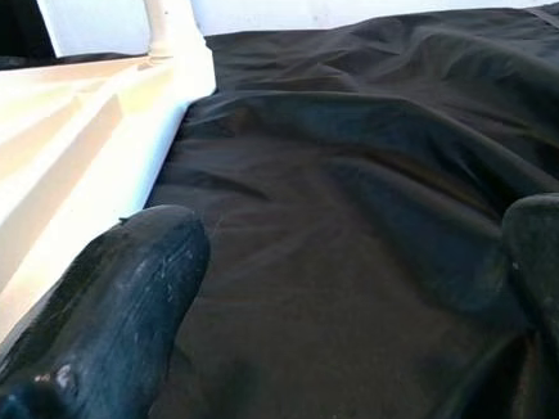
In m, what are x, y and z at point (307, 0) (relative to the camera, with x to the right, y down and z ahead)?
(0.032, -0.235, 0.566)

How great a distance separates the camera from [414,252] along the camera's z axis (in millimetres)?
218

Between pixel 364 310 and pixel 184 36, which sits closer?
pixel 364 310

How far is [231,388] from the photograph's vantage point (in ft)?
0.58

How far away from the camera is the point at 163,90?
0.38 meters

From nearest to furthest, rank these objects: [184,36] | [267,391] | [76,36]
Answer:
[267,391] < [184,36] < [76,36]

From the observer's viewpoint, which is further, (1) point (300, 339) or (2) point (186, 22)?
(2) point (186, 22)

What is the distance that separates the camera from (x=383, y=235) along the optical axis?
0.23 metres

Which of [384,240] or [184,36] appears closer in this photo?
[384,240]

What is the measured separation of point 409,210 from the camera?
0.23 meters

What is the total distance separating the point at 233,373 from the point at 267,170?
0.449ft

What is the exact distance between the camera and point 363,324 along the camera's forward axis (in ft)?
0.64

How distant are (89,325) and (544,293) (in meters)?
0.07

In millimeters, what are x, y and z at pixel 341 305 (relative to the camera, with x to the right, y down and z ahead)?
(24, 37, 203)

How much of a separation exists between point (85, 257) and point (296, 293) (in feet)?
0.47

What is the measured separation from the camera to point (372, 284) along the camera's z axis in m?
0.21

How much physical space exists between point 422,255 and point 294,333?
0.208 ft

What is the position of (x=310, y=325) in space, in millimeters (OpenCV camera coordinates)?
(12, 43, 197)

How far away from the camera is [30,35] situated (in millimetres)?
634

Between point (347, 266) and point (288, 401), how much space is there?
0.07 metres

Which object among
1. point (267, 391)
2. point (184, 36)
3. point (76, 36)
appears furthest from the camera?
point (76, 36)

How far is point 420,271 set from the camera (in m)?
0.21
